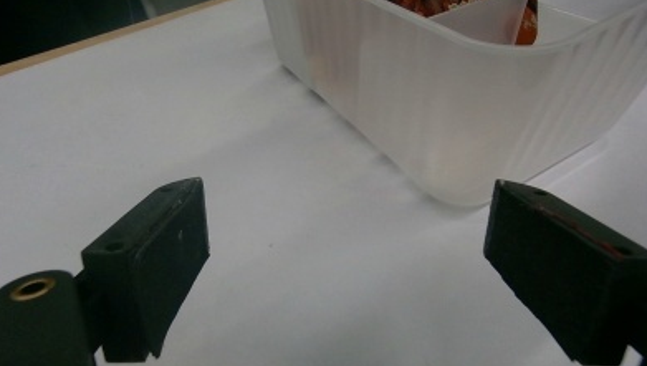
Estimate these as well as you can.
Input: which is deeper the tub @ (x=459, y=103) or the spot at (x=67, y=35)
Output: spot at (x=67, y=35)
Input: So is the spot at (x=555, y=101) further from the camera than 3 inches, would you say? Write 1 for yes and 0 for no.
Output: 1
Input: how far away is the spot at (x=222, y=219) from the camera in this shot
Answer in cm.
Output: 19.8
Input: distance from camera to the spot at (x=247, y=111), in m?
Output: 0.267
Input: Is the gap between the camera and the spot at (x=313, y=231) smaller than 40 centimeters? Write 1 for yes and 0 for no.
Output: 1
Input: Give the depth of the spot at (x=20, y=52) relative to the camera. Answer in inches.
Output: 55.4
